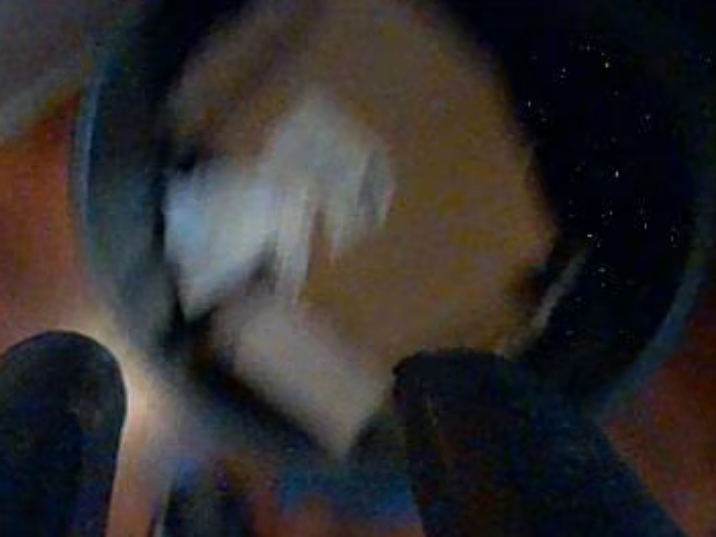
Question: Depth reading at the point at 229,352?
Answer: ~46.9 cm

Question: What is the distance between the camera and the point at 215,162?
Answer: ~49.5 cm

Question: What is the distance between the camera and the point at 382,105?
Answer: ~48.7 cm

Question: Can you tell how far the point at 398,135 is from the camera?
Answer: ~49.4 cm

Question: Tell me how far into the scene the point at 1,276 sits, measured from the camera.
Answer: ~65.4 cm

Question: Depth of the point at 421,170 from the viewer?
Answer: ~49.7 cm

Question: What is the depth value of the point at 351,243?
Answer: ~50.1 cm

